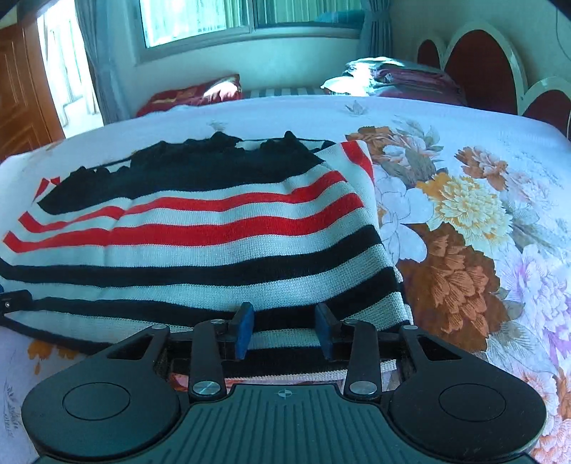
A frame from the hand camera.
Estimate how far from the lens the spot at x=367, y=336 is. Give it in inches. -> 3.2 inches
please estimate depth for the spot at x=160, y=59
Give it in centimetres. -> 138.1 centimetres
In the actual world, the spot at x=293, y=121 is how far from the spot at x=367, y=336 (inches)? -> 14.5 inches
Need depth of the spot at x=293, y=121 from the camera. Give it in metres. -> 0.377 metres
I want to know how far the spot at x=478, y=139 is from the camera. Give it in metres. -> 0.335 metres
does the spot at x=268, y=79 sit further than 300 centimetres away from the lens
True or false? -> False
